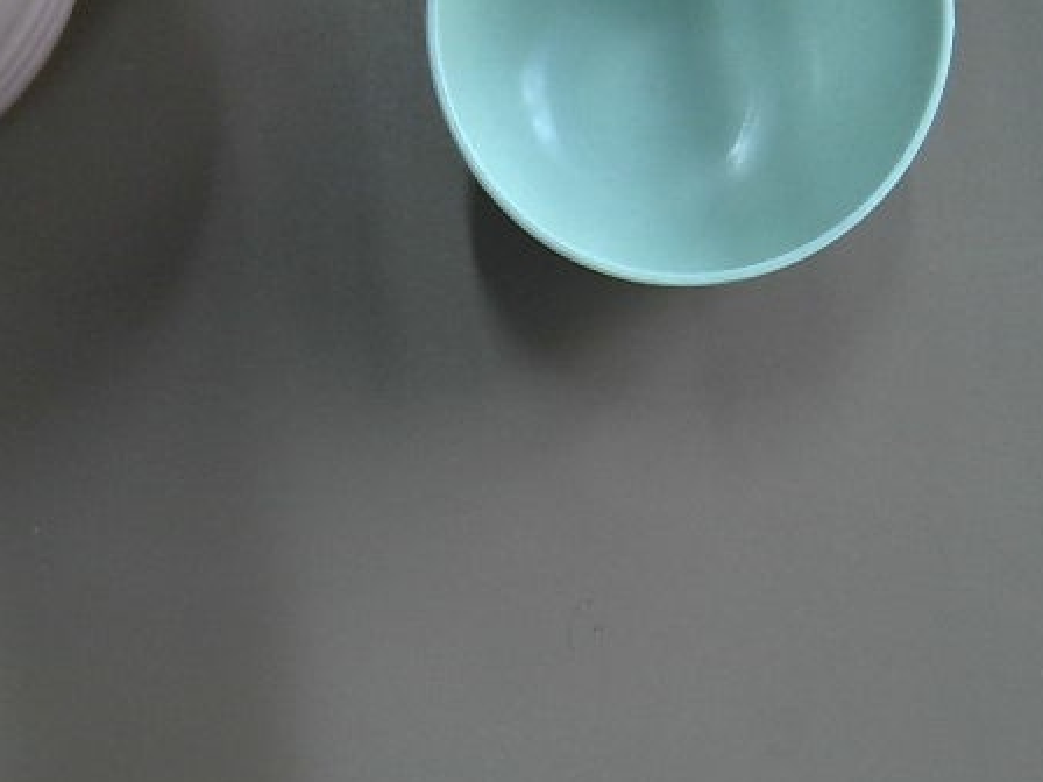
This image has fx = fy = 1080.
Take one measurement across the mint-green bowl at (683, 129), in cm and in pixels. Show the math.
Physical size ≈ 12.2 cm
Opposite edges: (452, 130), (925, 130)
Apparent size = 925 − 452 = 473 px
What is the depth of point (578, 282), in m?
0.337
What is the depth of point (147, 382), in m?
0.336
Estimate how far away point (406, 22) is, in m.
0.331
